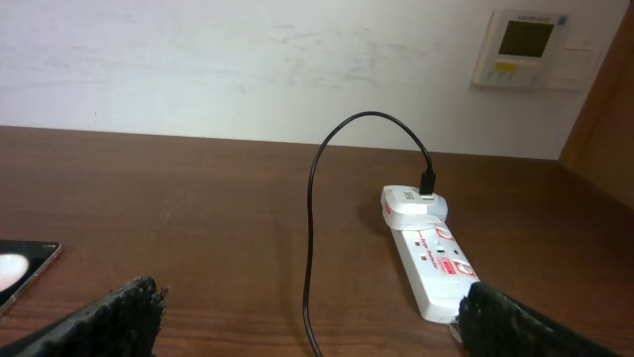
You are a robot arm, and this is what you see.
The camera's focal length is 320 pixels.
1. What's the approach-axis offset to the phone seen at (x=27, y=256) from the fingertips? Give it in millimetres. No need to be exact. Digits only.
179
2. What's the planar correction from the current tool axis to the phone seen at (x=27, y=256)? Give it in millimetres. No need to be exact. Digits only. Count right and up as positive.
(-284, -130)
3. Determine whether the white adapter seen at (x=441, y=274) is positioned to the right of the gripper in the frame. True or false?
true
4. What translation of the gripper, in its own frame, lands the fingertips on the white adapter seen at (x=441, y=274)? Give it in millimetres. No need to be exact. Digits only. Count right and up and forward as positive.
(123, -144, 175)
